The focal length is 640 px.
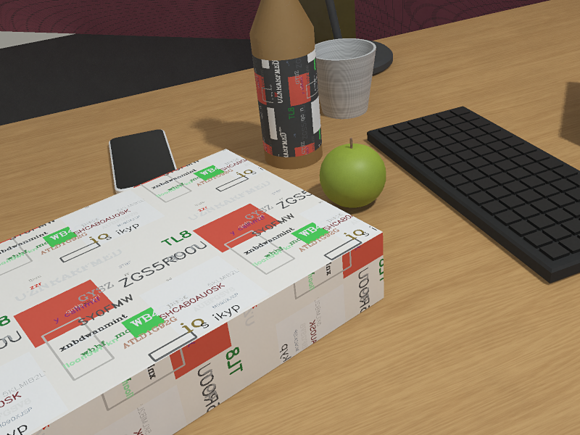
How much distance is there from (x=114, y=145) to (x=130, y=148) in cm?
2.7

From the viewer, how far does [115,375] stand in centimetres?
37.2

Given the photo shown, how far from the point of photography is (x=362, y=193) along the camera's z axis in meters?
0.593

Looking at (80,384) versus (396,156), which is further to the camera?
(396,156)

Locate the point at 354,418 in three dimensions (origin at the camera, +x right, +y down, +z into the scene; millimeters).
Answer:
(41, 128, 410)

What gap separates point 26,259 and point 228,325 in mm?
180

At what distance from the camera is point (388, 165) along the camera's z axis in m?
0.689

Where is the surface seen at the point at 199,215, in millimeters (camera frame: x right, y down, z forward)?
(-73, -1, 514)

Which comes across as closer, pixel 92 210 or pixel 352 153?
pixel 92 210

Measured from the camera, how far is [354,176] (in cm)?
58.6

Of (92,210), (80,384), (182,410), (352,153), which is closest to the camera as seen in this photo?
(80,384)

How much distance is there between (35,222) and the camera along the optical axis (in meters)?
0.654

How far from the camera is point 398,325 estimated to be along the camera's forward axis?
0.479m

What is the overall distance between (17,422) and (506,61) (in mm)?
804

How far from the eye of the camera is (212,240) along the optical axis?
0.482 m

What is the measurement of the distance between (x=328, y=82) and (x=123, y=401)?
1.650 feet

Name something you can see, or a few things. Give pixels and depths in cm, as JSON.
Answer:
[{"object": "phone", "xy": [140, 159], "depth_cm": 73.9}, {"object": "cup", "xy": [344, 76], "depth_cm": 76.3}, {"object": "keyboard", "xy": [494, 184], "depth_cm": 60.4}]

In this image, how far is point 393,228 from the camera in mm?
588
